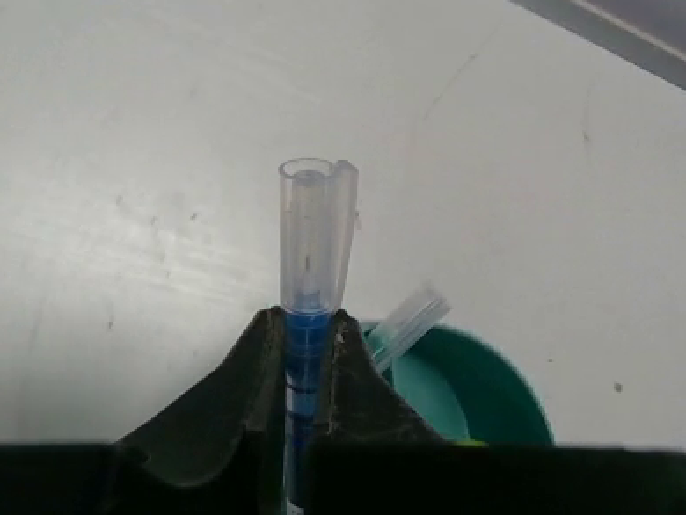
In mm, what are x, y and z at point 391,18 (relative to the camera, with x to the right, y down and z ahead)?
(28, -141, 404)

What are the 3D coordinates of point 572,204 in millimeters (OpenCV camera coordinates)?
(146, -34, 442)

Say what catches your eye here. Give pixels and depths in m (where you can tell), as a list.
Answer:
- thin blue pen [306, 245]
- teal organizer [493, 387]: 0.326 m

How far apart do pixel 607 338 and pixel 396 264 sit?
0.155m

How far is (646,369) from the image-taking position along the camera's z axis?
451 millimetres

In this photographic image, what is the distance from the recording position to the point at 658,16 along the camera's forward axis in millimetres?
478

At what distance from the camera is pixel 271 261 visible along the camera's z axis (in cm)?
36.3

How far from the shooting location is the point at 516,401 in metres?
0.316

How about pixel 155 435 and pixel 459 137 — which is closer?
pixel 155 435

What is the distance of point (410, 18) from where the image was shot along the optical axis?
1.340ft

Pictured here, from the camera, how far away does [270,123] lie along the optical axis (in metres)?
0.370

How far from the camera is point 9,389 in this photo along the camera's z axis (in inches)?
12.27

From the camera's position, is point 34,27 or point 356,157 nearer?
point 34,27

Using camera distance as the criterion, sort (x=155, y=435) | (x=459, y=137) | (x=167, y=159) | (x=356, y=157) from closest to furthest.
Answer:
1. (x=155, y=435)
2. (x=167, y=159)
3. (x=356, y=157)
4. (x=459, y=137)

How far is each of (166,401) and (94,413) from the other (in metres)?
0.034

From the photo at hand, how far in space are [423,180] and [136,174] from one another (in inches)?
6.34

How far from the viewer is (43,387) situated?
12.47 inches

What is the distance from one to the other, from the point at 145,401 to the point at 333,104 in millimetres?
187
